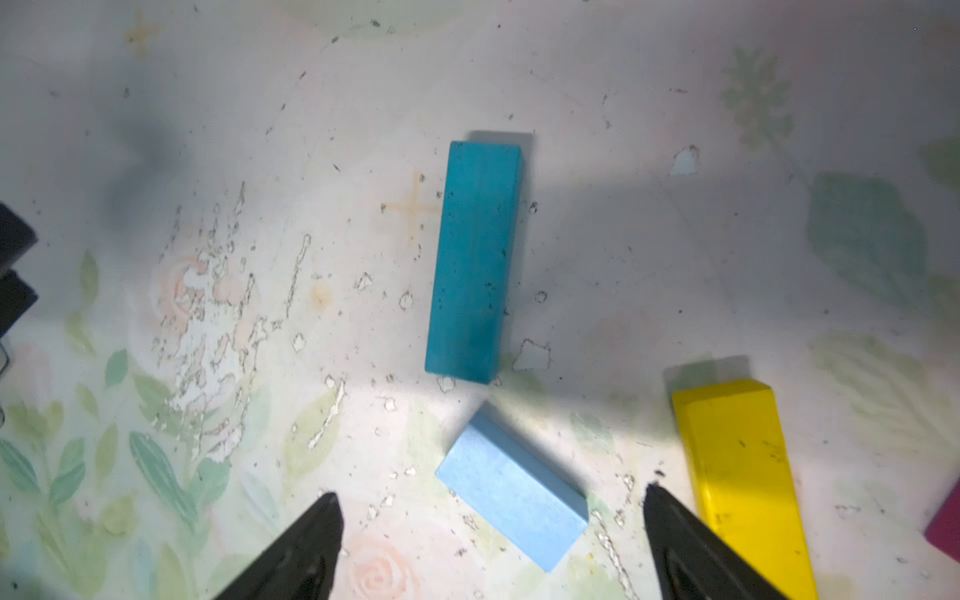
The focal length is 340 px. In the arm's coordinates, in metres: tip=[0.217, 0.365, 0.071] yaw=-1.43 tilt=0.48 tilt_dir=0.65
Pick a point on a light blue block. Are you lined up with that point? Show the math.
Light blue block: at (511, 493)
Where the gripper would land: (523, 421)
Error right in the picture ≈ -0.004 m
Error up in the picture ≈ -0.025 m
Picture right, in the arm's axes = (cos(yaw), sin(yaw)) = (cos(-1.43), sin(-1.43)) = (0.140, -0.990)
Picture up, in the arm's axes = (-sin(yaw), cos(yaw)) = (0.990, 0.140)
Move = error right · picture right + error up · picture up = -0.004 · (0.140, -0.990) + (-0.025) · (0.990, 0.140) = (-0.025, 0.000) m
Goal = tip + move = (0.217, 0.365) + (-0.025, 0.000) = (0.192, 0.365) m
Length of the move = √((-0.025)² + 0.000²) = 0.025 m
Lined up (within 0.02 m)? 0.025 ≥ 0.02, so no
